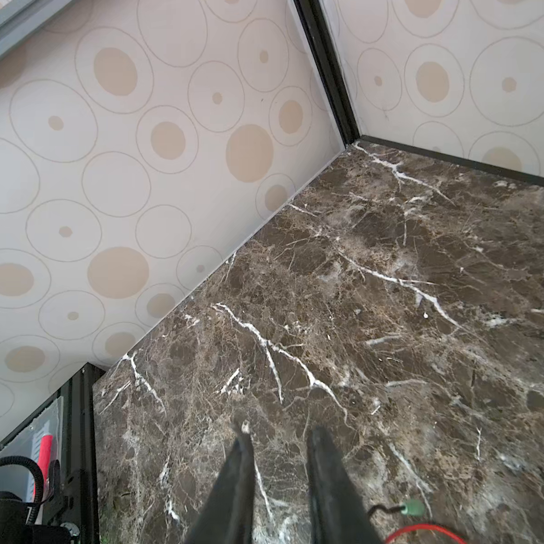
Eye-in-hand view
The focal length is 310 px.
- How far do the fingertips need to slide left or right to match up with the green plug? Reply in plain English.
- It's 11.9 centimetres to the right.
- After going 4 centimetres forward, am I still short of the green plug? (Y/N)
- Y
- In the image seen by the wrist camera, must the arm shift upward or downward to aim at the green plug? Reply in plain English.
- It's down.
